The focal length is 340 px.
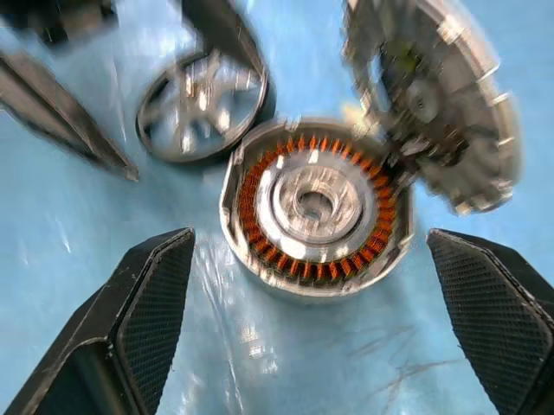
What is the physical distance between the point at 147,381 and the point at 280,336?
107 millimetres

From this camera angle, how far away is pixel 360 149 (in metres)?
0.17

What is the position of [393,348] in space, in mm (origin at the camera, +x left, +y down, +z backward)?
(-58, 68, -165)

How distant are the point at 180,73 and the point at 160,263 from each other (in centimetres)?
16.2

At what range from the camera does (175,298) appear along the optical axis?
3.37 inches

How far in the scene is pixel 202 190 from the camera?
0.645 ft

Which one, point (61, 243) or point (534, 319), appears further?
point (61, 243)

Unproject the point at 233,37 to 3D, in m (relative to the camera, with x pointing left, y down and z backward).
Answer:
(0.018, -0.075, -0.148)

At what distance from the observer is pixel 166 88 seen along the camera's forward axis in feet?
0.67

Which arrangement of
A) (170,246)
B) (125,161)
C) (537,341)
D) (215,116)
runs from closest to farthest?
(537,341) < (170,246) < (125,161) < (215,116)

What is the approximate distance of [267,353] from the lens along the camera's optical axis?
6.42 inches

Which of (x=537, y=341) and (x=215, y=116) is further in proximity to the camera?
(x=215, y=116)

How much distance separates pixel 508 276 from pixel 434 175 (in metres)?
0.08

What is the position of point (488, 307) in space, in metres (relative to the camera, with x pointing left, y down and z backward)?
(-0.048, 0.022, -0.076)

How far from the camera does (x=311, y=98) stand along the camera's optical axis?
0.22 m

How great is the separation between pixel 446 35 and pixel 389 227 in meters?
0.09

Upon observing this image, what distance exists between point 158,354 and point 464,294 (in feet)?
0.25

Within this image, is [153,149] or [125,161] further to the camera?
[153,149]

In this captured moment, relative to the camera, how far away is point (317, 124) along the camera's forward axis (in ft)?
0.58

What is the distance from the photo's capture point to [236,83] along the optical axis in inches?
7.67

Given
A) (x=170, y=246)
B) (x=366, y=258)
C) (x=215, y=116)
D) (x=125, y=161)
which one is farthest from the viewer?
(x=215, y=116)

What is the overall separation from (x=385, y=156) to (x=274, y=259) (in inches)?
2.95

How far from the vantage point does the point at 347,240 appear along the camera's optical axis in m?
0.15
